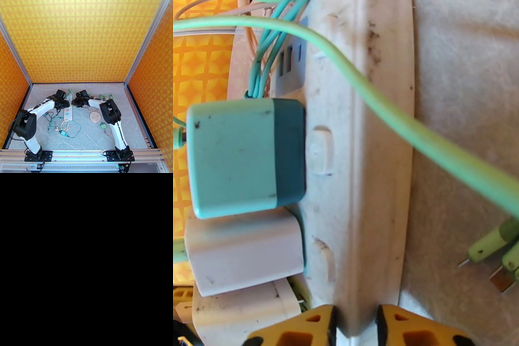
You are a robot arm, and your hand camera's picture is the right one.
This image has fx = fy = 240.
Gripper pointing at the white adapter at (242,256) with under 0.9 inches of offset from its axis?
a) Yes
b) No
b) No
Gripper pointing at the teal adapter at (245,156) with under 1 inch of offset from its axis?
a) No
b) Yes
a) No
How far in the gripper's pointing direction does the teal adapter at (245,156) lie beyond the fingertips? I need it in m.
0.013 meters
